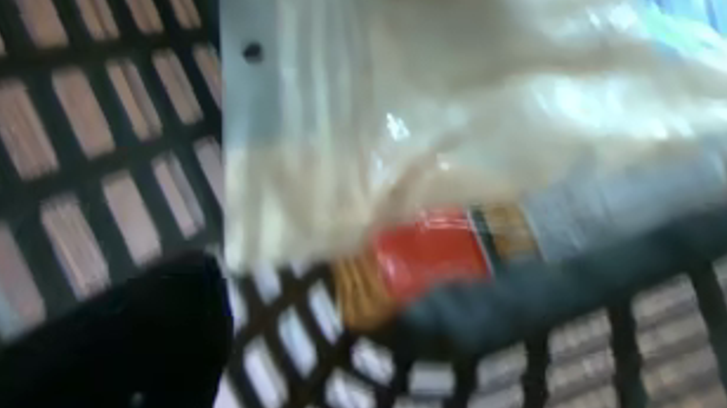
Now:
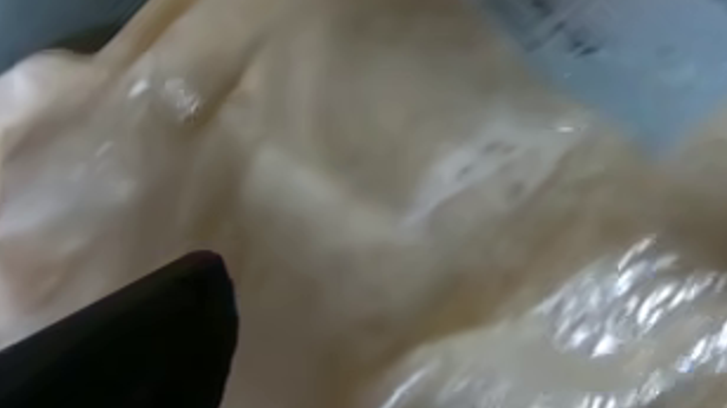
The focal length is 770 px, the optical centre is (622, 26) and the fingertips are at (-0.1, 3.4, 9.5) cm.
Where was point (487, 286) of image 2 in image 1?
[576, 66]
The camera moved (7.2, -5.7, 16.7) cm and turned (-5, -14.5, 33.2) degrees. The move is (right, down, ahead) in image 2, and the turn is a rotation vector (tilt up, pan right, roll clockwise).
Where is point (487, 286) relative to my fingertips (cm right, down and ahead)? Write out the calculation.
In image 1: (576, 66)
Lens distortion: small
Corrected for the turn = (576, 66) rotated by (5, 14.5, -33.2) degrees = (773, -35)
Shift in y = -35 - 286 = -321 px
Pixels from centre = -35 - 26 = -61 px
Depth = (focal length × move down - pixels from centre × move ahead) / shift = (770 × (-5.7) - (-61) × 16.7) / (-321) = (-4389 - (-1018.7)) / (-321) = -3370.3 / (-321) = 10.5 cm
Right of the camera = (x - centre x) × depth / focal length = (487 - 622) × 10.5 / 770 = -1.8 cm
Down from the camera = (y - centre y) × depth / focal length = (286 - 26) × 10.5 / 770 = 3.5 cm
From the fingertips = (right, down, depth) - fingertips = (-1.8, 3.5, 10.5) - (-0.1, 3.4, 9.5) = (-1.7, 0.1, 1.0) cm
Between the fingers? maybe
